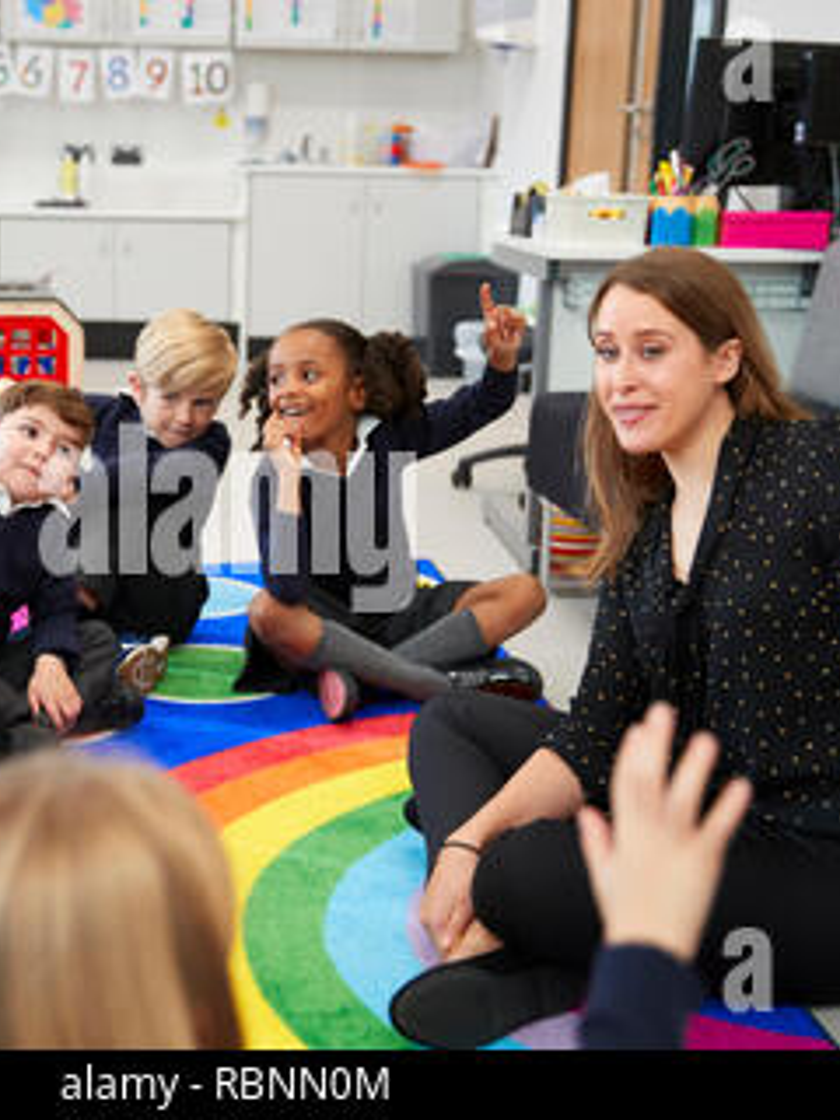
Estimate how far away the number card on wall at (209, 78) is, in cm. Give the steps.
Endpoints: (179, 78), (232, 78)
True size ≈ 25.4 cm
Size in pixels = 232 − 179 = 53 px
Focal length ≈ 1520 px
Depth = focal length × true size / size in pixels = 1520 × 25.4 / 53 = 728.5 cm
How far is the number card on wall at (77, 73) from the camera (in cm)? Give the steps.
Endpoints: (77, 51), (77, 102)
True size ≈ 24.6 cm
Size in pixels = 102 − 51 = 51 px
Depth = focal length × true size / size in pixels = 1520 × 24.6 / 51 = 733.2 cm
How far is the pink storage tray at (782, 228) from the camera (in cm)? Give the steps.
Endpoints: (720, 227), (831, 231)
True size ≈ 28.5 cm
Size in pixels = √((831 − 720)² + (231 − 227)²) = 111 px
Depth = focal length × true size / size in pixels = 1520 × 28.5 / 111 = 390.3 cm
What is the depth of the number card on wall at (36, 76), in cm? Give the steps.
Endpoints: (33, 47), (33, 99)
True size ≈ 24.3 cm
Size in pixels = 99 − 47 = 52 px
Depth = focal length × true size / size in pixels = 1520 × 24.3 / 52 = 710.3 cm
